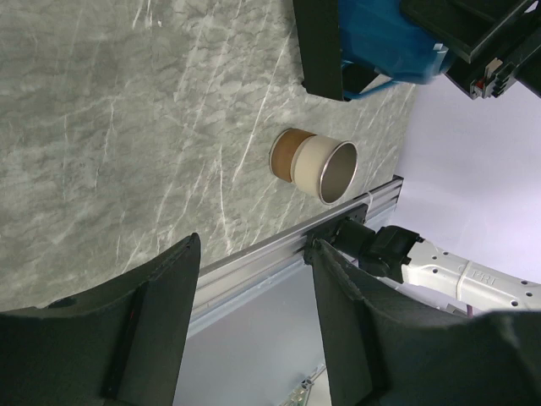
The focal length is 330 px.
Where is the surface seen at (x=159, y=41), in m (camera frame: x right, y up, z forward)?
(-0.086, 0.128, 0.257)

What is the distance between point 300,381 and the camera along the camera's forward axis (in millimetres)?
833

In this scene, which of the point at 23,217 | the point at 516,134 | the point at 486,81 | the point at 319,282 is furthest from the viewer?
the point at 516,134

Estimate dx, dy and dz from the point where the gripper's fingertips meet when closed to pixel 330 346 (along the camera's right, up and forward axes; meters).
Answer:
(0.026, -0.027, -0.044)

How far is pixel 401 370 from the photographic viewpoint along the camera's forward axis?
5.6 centimetres

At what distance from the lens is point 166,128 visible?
11.45 inches

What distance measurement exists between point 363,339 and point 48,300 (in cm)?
29.1

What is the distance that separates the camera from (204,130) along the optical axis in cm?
32.2

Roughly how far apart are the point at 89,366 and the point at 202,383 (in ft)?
1.621

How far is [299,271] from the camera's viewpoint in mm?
584

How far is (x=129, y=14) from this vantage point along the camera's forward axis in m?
0.234

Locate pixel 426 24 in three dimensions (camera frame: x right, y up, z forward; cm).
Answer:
(12.0, 13.9, 25.1)

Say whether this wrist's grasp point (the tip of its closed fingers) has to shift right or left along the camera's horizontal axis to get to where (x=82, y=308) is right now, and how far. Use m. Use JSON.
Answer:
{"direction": "left", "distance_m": 0.034}

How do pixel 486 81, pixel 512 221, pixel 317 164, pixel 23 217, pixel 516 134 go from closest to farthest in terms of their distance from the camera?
pixel 23 217, pixel 486 81, pixel 317 164, pixel 516 134, pixel 512 221

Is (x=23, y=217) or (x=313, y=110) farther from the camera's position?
(x=313, y=110)

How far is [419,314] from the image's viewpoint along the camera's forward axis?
6.7cm

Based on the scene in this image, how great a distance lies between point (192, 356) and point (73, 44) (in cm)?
38.6

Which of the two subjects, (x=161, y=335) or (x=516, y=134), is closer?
(x=161, y=335)

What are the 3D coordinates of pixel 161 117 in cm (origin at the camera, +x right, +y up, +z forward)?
(-9.3, 7.5, 28.3)

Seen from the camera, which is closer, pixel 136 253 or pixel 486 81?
pixel 486 81

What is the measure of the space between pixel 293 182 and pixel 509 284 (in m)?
0.324

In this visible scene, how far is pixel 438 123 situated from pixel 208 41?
2.033ft

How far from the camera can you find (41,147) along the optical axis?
0.740 feet

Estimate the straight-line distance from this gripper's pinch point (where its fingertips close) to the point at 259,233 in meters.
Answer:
0.309

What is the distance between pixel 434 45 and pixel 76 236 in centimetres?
33.1

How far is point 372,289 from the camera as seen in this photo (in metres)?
0.088

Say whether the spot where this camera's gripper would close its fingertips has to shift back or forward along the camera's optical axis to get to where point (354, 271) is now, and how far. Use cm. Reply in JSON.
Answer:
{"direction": "back", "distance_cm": 4.6}
